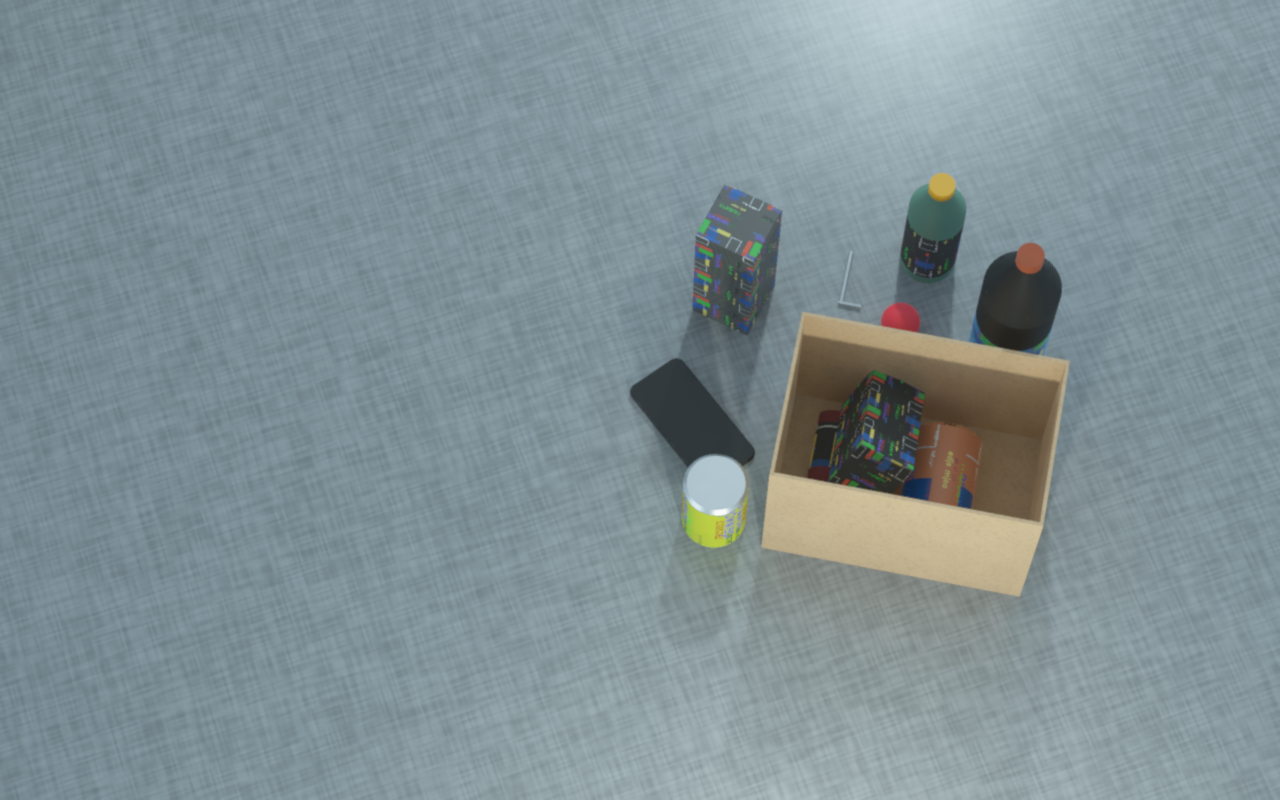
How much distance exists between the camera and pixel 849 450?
11.552ft

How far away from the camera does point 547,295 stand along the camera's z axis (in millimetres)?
3739

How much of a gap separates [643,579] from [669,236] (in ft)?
1.442

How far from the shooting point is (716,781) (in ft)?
11.483

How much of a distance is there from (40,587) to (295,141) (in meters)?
0.636

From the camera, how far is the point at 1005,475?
3.646 metres

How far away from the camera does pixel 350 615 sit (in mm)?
3576

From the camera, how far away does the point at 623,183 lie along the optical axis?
12.467 feet

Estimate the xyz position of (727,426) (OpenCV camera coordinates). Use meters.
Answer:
(0.102, 0.031, 3.663)

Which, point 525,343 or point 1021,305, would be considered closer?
point 1021,305

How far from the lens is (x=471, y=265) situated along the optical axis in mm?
3755

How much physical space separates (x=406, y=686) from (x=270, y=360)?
438 mm

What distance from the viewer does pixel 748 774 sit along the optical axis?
350.3 centimetres

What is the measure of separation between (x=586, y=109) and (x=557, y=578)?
2.005 ft

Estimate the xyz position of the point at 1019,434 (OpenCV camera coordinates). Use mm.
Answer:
(442, 40, 3663)
